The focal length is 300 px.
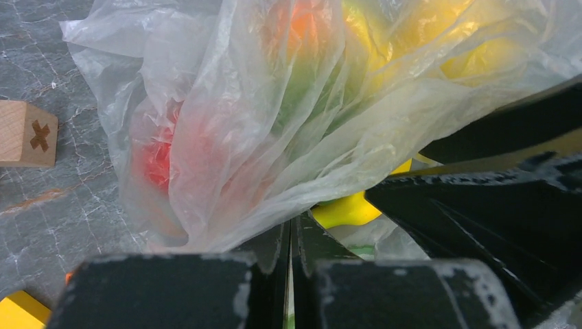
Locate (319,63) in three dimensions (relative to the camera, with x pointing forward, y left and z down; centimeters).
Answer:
(16.3, -1.3, -5.7)

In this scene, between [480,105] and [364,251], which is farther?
[364,251]

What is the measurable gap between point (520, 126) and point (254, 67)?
0.431 feet

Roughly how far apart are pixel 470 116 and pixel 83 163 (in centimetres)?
21.6

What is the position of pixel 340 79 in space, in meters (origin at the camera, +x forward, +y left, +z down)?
(0.165, -0.024, -0.048)

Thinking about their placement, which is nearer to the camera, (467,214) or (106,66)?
(467,214)

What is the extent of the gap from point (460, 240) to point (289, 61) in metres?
0.117

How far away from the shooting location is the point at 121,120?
6.96 inches

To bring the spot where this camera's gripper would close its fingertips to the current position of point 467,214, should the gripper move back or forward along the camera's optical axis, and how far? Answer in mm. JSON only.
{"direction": "back", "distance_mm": 43}

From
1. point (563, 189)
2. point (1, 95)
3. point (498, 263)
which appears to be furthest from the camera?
point (1, 95)

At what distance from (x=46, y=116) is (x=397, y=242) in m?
0.231

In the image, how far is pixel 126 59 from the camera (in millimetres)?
179

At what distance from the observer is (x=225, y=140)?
14.9 cm

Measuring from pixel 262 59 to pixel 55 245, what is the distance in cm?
15.6

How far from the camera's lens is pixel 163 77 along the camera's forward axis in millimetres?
169

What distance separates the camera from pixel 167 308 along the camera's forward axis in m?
0.030

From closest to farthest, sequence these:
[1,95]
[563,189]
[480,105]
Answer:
[563,189] → [480,105] → [1,95]

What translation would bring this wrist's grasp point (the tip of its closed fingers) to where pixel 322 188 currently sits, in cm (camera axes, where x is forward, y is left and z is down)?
(-2.8, -1.3, -0.9)

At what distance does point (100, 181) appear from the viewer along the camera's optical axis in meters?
0.175

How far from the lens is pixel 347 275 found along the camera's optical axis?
0.032m

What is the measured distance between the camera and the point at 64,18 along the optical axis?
0.591 ft

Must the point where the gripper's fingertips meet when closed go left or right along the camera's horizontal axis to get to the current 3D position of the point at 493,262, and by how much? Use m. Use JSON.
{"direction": "right", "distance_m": 0.070}

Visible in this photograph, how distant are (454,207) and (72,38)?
0.223 metres

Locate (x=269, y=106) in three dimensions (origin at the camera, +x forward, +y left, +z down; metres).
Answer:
(0.152, 0.014, -0.030)

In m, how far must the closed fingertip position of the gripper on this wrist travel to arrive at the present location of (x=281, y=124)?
0.040

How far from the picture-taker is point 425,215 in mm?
123

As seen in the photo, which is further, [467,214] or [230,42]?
[230,42]
